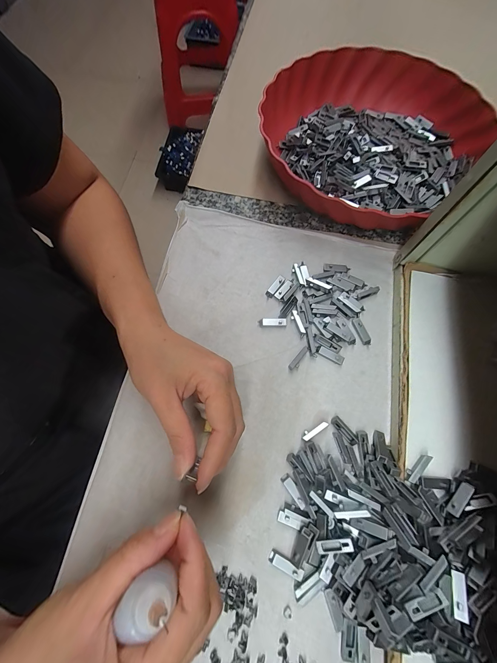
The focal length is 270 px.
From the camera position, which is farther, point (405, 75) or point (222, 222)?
point (405, 75)

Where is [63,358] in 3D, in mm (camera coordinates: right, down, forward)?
(-134, 20, 193)

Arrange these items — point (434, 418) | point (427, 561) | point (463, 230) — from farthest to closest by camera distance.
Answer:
point (434, 418) > point (463, 230) > point (427, 561)

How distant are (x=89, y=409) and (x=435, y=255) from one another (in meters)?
0.36

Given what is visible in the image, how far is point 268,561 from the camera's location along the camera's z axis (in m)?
0.19

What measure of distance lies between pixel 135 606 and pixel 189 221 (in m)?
0.29

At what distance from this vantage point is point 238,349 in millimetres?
241

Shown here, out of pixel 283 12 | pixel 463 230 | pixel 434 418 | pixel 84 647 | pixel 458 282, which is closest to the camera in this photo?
pixel 84 647

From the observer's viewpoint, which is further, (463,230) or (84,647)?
(463,230)

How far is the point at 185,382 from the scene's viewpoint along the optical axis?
0.565 feet

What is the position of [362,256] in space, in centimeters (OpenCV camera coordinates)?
(11.6, -7.7, 27.3)

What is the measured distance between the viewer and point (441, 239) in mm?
219

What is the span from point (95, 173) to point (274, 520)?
0.36 m

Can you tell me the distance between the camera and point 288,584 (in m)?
0.19

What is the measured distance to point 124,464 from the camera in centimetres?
21.0

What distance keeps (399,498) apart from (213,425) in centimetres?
14.1

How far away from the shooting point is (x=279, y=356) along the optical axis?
24.0cm

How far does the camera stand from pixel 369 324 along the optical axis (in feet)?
0.81

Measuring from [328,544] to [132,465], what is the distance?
0.503 ft

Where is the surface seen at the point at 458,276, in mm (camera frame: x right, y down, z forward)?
(192, -50, 244)

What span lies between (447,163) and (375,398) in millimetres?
282

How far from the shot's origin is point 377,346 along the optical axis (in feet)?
0.80

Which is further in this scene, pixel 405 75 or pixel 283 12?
pixel 283 12
